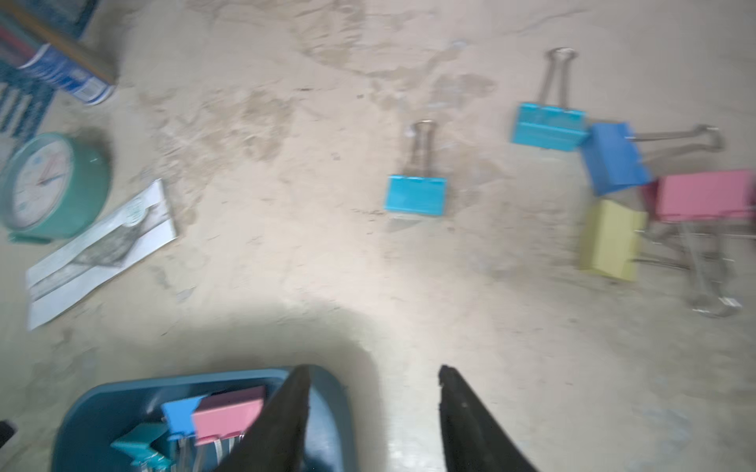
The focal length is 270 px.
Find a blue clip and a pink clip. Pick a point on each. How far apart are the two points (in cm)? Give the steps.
Blue clip: at (618, 171), depth ~ 20.6 cm
Pink clip: at (224, 415), depth ~ 21.7 cm
Offset in the image plane ~ 36.4 cm
Depth offset = 21.7 - 20.6 = 1.1 cm
Straight-line distance = sqrt(offset in the image plane**2 + depth offset**2) = sqrt(36.4**2 + 1.1**2) = 36.4 cm
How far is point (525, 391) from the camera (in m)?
0.21
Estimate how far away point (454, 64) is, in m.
0.28
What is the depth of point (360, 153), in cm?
28.1
